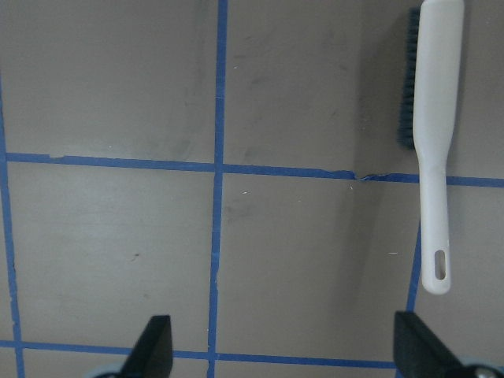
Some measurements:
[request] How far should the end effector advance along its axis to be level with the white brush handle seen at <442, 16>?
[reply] Estimated 18.3 cm.
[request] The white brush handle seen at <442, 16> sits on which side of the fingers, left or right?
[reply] I'm going with right.
